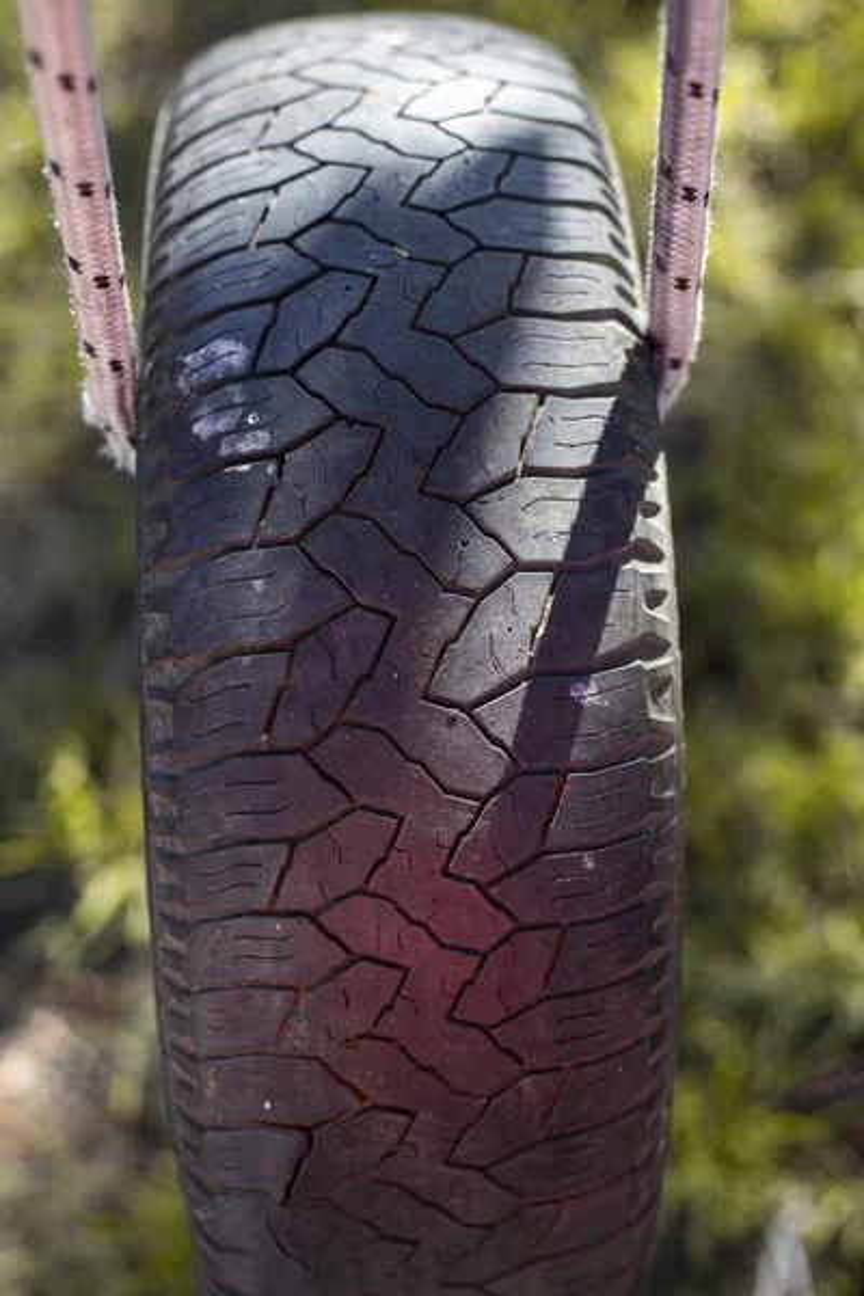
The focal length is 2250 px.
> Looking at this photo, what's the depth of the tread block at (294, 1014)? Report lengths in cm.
It's 79.7 cm away.
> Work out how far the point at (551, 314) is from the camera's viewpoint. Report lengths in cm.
84.3 cm.
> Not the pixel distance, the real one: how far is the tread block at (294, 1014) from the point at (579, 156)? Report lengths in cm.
Approximately 36.5 cm.
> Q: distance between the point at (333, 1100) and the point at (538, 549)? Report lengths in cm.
About 21.0 cm apart.
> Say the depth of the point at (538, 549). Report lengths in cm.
Depth: 80.1 cm.
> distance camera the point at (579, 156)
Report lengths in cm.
Approximately 91.3 cm.
